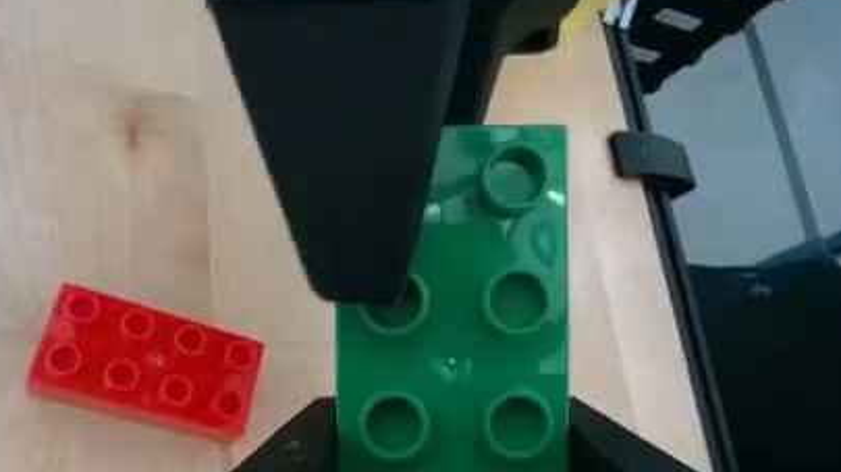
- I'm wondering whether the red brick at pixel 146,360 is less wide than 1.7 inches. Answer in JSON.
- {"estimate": true}
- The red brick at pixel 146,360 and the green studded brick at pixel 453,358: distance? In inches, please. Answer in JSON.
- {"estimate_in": 5.3}
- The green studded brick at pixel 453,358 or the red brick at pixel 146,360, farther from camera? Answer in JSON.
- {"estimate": "red brick"}
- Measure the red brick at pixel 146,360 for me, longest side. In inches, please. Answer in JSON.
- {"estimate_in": 2.4}
